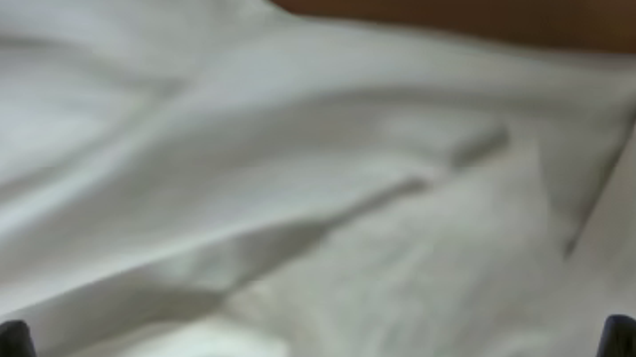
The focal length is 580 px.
**Gripper pointing at the cloth @ [73, 146] with under 3cm of offset from its axis? (Y/N)**
N.

**How far must the end effector move forward until its tips are level with the cloth @ [73, 146]?**
10.4cm.

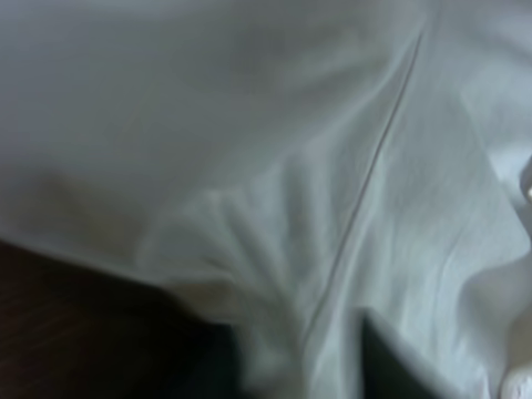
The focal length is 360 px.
**How far must the end effector move forward until its tips are level with the cloth @ [258, 153]?**
3.4cm.

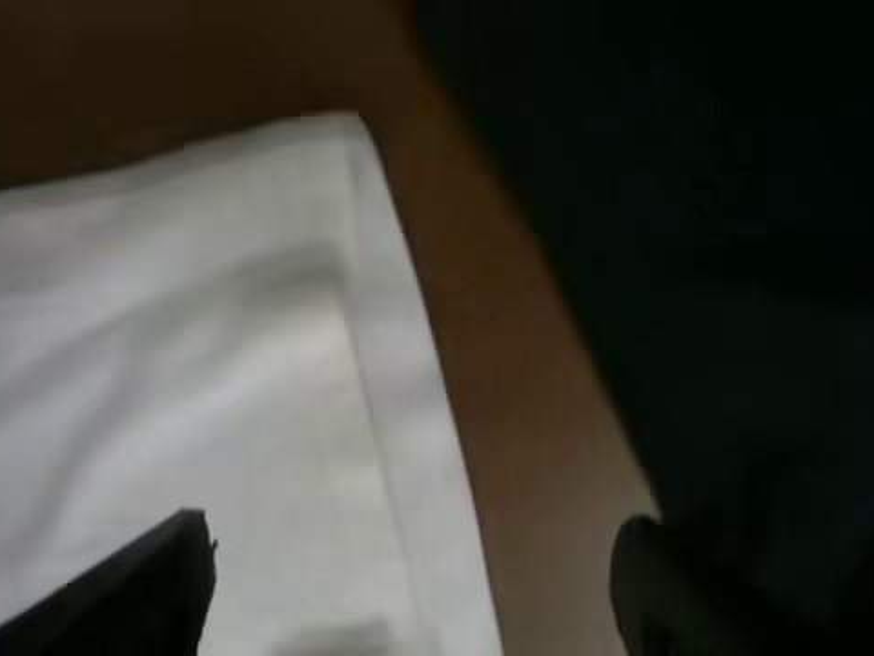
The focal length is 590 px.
**How far must the end effector move forward until its tips are level with the cloth @ [135, 343]?**
11.4cm.

